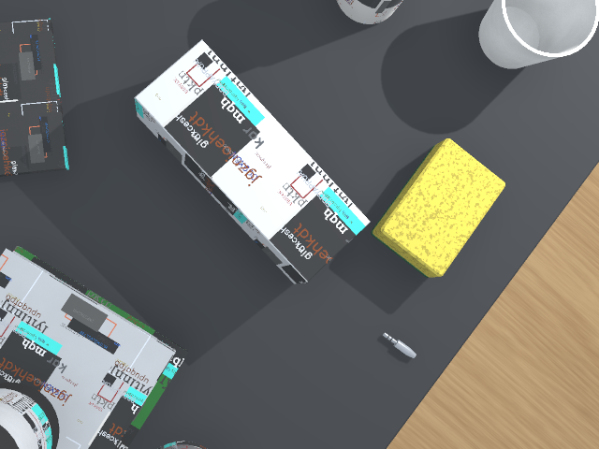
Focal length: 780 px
How much farther the cup near <536, 29> is than the box near <249, 164> from the camera: 12 centimetres.
Measured from the camera, the plug near <401, 346> is 69 centimetres away.
The picture puts the sponge near <438, 209> at a depth of 68 centimetres.
The camera is separated from point <564, 399> by 151 centimetres.
From the lens, point <419, 79> is about 73 centimetres away.
Point <479, 50> has a depth from the camera of 74 centimetres.
The range from the camera to point <185, 348> is 67 centimetres.
